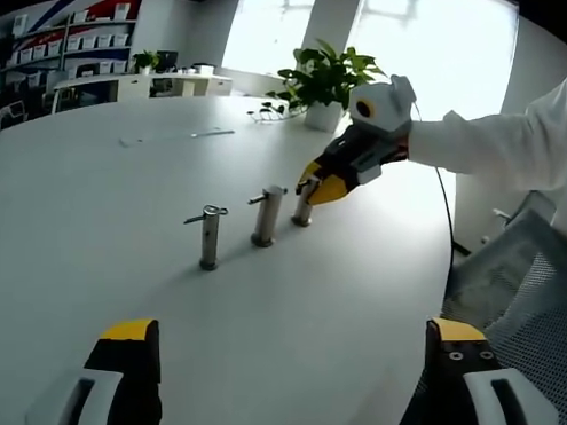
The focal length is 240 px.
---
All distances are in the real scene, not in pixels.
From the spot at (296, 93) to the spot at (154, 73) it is 2.95m.
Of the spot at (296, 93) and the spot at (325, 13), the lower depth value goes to the spot at (296, 93).
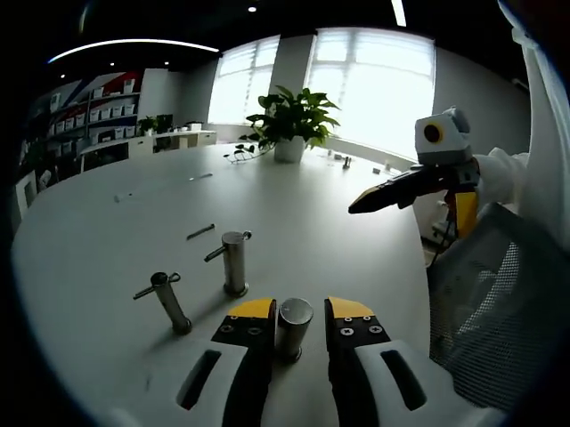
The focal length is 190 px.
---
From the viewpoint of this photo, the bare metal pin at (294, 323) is 0.09m away.
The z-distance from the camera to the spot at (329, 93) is 2.19m.
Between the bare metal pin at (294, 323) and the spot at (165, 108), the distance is 5.75m.
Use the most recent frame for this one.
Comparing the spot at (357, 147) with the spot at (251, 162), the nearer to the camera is the spot at (251, 162).
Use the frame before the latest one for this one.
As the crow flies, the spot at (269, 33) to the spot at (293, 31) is 0.47m.
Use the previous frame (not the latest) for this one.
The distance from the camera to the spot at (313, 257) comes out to 0.26m.
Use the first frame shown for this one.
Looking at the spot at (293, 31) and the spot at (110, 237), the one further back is the spot at (293, 31).
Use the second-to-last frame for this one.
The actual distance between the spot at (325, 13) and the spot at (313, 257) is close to 3.23m.
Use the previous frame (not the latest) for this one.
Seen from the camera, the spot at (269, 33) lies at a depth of 2.93m.
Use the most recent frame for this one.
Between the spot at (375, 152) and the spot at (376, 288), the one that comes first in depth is the spot at (376, 288).
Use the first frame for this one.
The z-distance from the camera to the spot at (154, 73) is 2.58m.
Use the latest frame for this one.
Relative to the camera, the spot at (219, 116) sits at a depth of 3.36m.
